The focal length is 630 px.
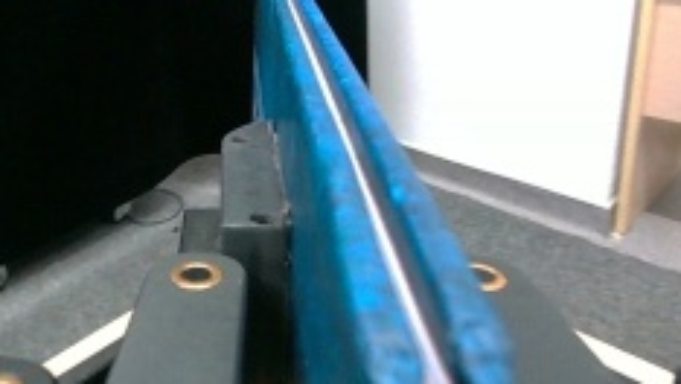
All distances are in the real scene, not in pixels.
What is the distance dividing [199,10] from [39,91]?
494 mm

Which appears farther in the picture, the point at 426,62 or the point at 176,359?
the point at 426,62

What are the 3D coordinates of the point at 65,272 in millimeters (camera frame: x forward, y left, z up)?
(1644, 743, -220)

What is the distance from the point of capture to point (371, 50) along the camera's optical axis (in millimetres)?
1927

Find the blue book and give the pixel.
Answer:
[341, 190]

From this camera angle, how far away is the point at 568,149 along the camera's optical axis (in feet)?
5.451

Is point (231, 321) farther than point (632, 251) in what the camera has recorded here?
No

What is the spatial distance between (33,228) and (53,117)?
0.297 m

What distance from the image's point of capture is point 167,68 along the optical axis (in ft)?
5.448

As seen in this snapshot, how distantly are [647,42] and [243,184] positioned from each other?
1529 millimetres

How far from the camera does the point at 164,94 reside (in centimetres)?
169.0

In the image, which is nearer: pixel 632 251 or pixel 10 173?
pixel 10 173

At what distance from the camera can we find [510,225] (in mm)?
1750

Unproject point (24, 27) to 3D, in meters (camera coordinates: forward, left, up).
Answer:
(1.299, 0.703, 0.365)

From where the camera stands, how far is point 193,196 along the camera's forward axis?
6.386ft

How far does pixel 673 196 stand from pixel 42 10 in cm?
165.7

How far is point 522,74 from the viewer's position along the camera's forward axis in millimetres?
1642

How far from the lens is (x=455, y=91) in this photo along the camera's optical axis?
1.800m
